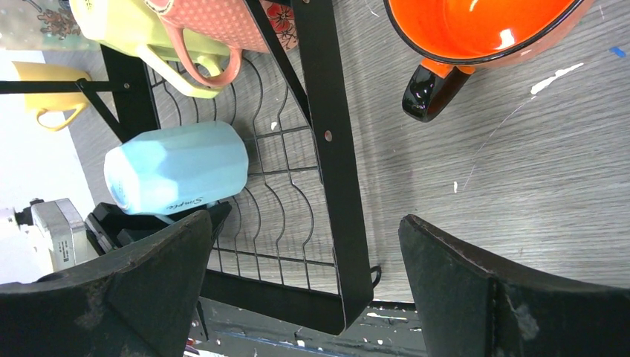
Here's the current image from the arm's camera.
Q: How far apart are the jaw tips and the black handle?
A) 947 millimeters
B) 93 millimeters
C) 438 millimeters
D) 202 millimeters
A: B
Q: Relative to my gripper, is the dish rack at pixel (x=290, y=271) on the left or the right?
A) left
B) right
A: A
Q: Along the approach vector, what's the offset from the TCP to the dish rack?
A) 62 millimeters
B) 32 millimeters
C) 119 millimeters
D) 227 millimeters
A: A
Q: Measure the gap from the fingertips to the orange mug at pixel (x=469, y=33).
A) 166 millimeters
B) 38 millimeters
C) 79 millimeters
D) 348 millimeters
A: A
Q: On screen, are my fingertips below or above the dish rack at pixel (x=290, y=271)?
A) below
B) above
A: B
